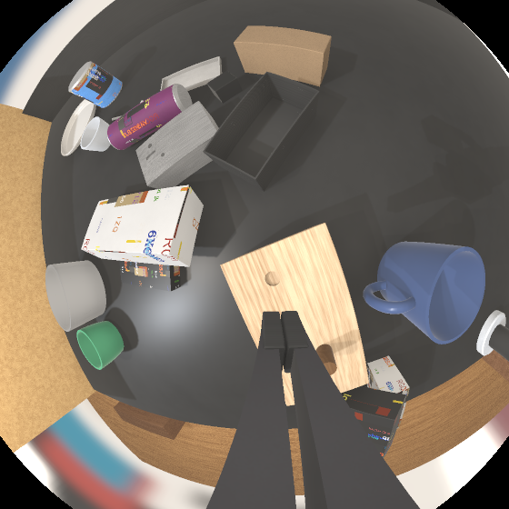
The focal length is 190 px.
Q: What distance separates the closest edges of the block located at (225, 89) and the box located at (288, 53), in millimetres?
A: 26
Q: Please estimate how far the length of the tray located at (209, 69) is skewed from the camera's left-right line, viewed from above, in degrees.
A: 6
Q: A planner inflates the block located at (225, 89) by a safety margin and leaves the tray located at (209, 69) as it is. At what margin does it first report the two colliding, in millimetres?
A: 22
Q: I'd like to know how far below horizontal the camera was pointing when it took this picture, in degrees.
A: 77
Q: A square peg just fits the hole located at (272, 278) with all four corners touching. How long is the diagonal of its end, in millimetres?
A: 12
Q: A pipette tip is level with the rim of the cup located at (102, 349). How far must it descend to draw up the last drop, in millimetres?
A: 65
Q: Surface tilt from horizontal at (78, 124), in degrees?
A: 1
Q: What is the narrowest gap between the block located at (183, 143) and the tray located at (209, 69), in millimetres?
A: 75
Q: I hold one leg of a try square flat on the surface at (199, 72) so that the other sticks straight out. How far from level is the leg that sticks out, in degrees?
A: 88
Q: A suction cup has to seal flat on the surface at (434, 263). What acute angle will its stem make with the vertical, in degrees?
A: 90
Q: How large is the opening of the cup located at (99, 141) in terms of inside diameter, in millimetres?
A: 58
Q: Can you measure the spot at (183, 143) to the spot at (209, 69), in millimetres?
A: 172
